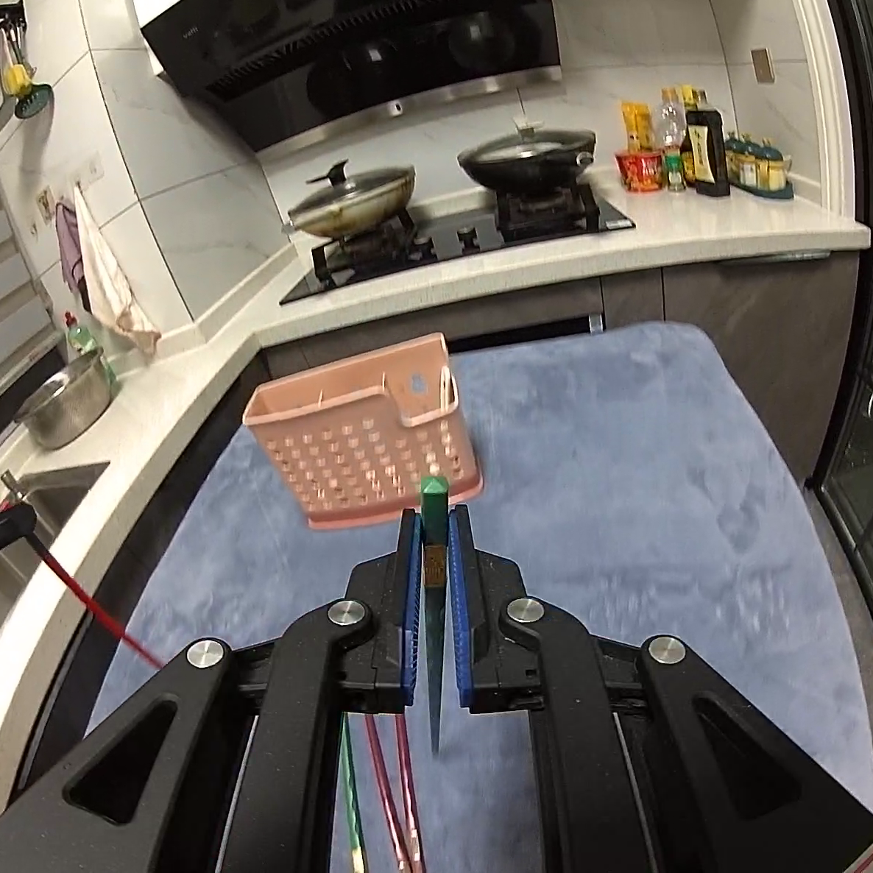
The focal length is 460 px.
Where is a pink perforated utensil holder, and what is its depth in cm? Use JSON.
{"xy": [352, 432], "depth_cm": 37.9}
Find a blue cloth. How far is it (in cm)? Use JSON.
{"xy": [647, 506], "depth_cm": 36.2}
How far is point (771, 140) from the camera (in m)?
0.747
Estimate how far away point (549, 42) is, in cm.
82.4
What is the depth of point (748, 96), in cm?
80.3
